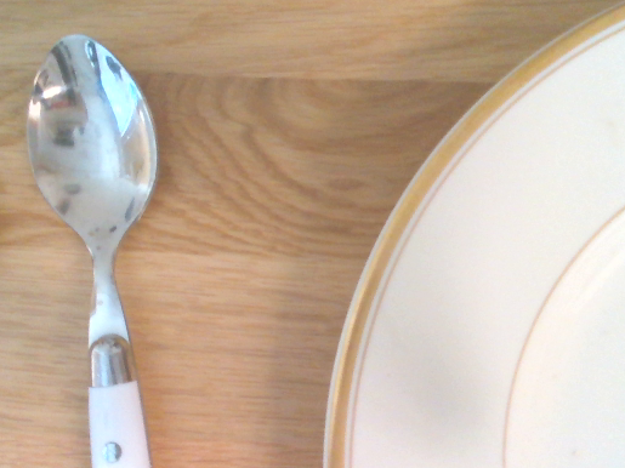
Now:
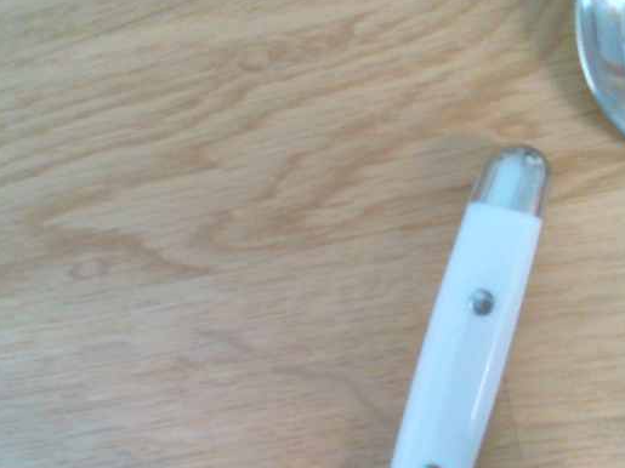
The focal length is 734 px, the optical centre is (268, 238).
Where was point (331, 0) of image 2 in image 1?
out of view
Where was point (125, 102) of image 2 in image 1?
out of view
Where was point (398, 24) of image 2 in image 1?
out of view
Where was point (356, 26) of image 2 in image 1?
out of view
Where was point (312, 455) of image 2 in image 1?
out of view
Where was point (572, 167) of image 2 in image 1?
[19, 222]
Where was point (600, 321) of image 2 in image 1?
[6, 340]
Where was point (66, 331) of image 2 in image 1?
out of view
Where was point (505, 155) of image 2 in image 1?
out of view
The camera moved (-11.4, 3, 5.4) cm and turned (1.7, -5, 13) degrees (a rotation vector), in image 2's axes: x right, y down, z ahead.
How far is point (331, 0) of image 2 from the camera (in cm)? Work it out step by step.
In image 1: out of view, so can't triangulate
Estimated depth ~ 16.6 cm
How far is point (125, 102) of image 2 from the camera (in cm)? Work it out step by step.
In image 1: out of view, so can't triangulate
Estimated depth ~ 17.1 cm
